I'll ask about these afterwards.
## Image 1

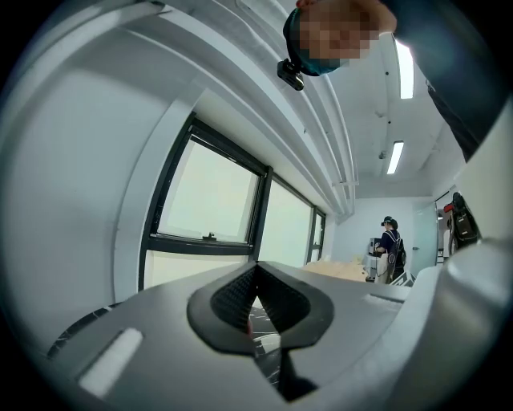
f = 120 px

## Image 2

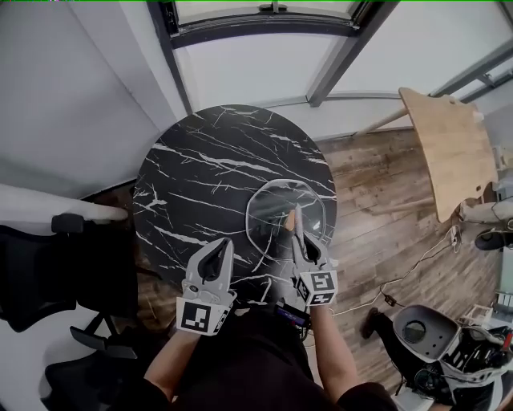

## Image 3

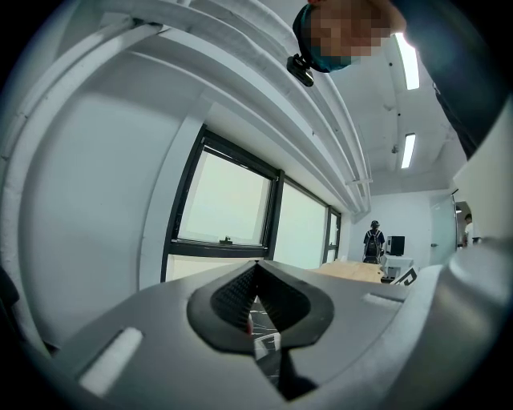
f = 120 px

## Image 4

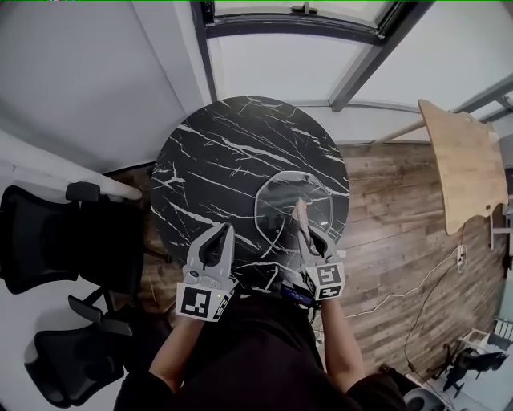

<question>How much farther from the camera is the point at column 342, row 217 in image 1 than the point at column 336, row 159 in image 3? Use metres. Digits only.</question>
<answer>2.14</answer>
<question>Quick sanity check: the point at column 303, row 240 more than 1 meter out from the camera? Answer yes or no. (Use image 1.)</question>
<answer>yes</answer>
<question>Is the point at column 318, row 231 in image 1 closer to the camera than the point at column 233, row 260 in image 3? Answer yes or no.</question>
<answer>no</answer>
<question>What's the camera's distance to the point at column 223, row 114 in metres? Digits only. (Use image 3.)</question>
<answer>0.68</answer>
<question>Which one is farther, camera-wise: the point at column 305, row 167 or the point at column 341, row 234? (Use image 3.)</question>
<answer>point at column 341, row 234</answer>
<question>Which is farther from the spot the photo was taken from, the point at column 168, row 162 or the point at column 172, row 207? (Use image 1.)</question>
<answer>point at column 172, row 207</answer>
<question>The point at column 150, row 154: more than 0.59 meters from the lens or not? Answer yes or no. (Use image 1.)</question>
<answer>no</answer>
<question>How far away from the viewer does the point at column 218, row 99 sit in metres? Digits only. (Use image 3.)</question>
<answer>0.61</answer>
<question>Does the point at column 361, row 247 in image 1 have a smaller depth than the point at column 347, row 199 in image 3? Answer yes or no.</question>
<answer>no</answer>
